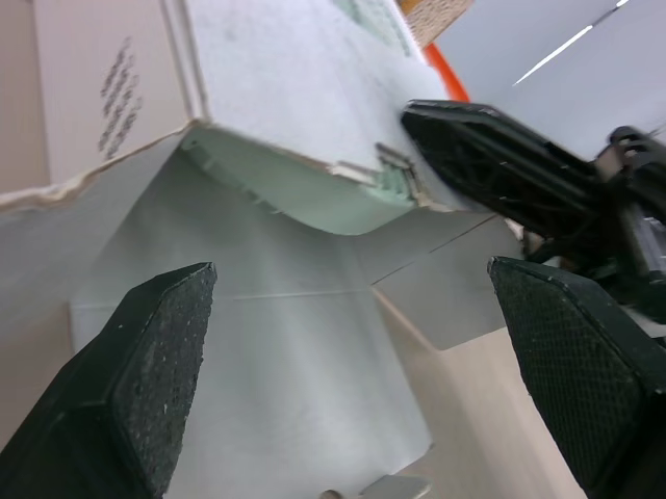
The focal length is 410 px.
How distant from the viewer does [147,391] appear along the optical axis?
0.204 ft

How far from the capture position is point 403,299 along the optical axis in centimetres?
23.5

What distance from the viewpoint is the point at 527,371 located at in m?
0.084

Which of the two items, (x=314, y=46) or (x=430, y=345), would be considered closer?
(x=314, y=46)

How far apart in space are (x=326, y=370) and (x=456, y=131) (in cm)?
11.2

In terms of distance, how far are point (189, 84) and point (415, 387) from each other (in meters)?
0.194

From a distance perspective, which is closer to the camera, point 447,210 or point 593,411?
point 593,411

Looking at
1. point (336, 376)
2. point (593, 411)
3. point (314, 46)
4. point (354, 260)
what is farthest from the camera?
point (354, 260)

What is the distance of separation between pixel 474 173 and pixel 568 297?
91 millimetres

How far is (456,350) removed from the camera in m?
0.271

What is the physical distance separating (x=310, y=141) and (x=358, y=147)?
2.4cm

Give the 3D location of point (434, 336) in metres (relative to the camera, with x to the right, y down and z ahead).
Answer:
(0.059, 0.051, 0.242)

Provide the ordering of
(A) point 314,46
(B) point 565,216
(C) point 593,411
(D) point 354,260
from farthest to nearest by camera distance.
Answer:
(D) point 354,260, (B) point 565,216, (A) point 314,46, (C) point 593,411

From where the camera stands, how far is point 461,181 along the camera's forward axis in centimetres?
15.6

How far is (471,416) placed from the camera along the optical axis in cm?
24.6

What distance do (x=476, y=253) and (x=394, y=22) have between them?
127mm

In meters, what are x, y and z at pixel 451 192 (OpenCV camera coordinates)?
(0.045, -0.022, 0.159)

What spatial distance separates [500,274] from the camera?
0.097 metres

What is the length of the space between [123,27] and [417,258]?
0.532 ft

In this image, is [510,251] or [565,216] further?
[510,251]

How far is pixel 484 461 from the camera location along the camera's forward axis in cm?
23.2

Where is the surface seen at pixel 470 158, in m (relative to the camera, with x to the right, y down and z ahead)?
(0.050, -0.034, 0.150)

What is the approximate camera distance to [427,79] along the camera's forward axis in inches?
7.76
